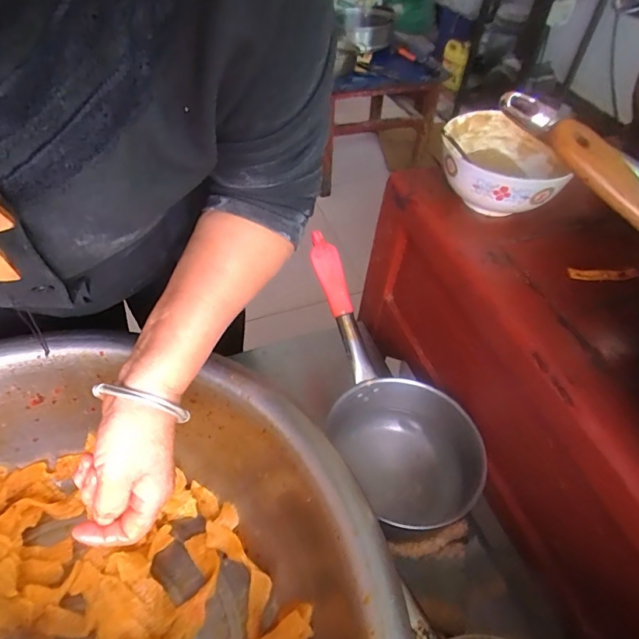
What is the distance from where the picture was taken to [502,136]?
504 millimetres

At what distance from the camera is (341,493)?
360 millimetres

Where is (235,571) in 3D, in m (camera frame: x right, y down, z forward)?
(-0.085, 0.253, 0.459)

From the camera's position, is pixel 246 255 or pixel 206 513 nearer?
pixel 246 255

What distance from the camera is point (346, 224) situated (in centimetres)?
81.8

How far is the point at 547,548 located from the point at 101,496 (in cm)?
38.4

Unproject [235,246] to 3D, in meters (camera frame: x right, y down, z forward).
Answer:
(-0.068, -0.059, 0.369)

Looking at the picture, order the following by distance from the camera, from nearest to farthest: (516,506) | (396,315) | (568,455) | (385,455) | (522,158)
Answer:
(568,455) < (516,506) < (522,158) < (385,455) < (396,315)

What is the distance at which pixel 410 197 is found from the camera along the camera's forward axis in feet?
1.644

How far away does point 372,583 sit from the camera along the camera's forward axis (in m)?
0.316

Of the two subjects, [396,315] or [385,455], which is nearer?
[385,455]

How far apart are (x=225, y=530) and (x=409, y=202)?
0.401m

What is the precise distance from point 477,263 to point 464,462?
0.724ft

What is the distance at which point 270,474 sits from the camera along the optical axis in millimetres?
432

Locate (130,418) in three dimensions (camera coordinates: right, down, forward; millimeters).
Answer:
(-134, 70, 323)

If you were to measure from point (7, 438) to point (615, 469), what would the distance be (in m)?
0.556

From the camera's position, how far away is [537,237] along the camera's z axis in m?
0.456

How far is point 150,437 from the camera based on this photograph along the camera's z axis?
0.326 m

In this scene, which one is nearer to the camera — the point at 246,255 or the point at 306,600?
the point at 246,255

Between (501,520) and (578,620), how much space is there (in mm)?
102

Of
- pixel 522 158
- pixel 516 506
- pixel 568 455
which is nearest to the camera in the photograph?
pixel 568 455

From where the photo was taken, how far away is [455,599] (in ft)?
1.472

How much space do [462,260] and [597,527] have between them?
24.4 cm
